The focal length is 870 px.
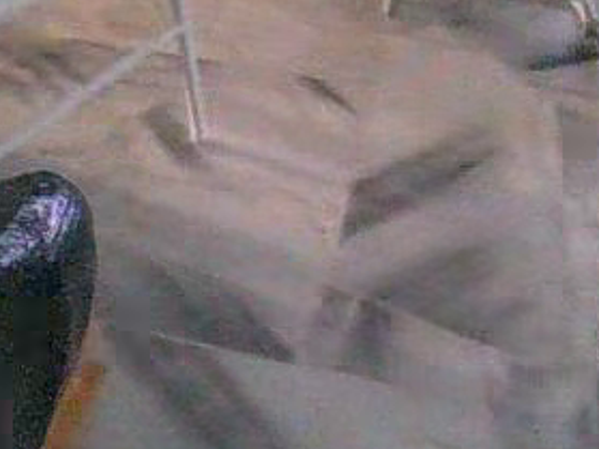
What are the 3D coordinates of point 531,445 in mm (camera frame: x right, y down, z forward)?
(264, 252, 1001)

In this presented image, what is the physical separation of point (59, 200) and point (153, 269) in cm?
101.5

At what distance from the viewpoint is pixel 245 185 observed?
4.061ft

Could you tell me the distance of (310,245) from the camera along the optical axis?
1.173m

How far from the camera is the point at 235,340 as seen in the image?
40.91 inches

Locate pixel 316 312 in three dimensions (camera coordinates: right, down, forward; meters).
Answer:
(0.022, 0.110, 1.092)

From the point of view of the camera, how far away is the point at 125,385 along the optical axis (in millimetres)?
973

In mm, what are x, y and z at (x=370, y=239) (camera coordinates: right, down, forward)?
(97, 21, 1197)

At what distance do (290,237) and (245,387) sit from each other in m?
0.253

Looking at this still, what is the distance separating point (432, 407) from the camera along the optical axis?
1017 millimetres

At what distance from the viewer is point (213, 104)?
4.472 ft

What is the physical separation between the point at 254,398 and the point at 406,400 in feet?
0.584

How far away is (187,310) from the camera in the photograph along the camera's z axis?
1.060 meters

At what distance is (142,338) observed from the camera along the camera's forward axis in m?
1.021

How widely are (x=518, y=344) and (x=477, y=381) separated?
86 millimetres

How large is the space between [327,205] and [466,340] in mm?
279

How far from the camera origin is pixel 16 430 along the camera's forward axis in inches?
3.12

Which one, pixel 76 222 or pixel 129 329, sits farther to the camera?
pixel 129 329

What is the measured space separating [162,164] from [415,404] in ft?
1.636
